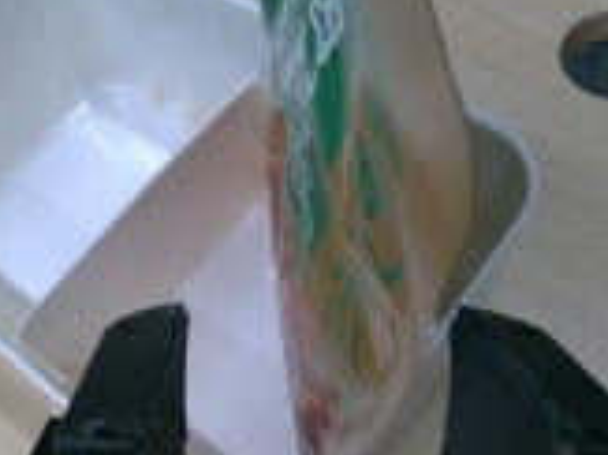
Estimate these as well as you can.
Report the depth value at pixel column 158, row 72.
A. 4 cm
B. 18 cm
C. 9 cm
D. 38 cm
D. 38 cm
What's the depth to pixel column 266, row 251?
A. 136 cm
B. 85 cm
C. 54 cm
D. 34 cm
D. 34 cm
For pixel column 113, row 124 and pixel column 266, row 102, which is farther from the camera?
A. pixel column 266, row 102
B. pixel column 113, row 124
B. pixel column 113, row 124
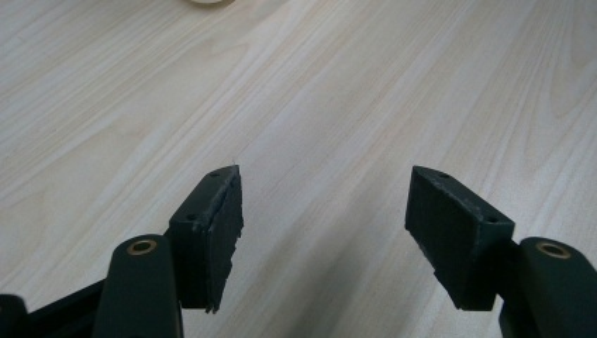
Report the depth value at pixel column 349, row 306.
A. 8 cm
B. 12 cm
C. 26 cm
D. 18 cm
B. 12 cm
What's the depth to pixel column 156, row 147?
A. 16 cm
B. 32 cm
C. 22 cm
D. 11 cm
A. 16 cm
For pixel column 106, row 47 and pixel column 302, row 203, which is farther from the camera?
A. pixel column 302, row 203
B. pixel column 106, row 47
B. pixel column 106, row 47
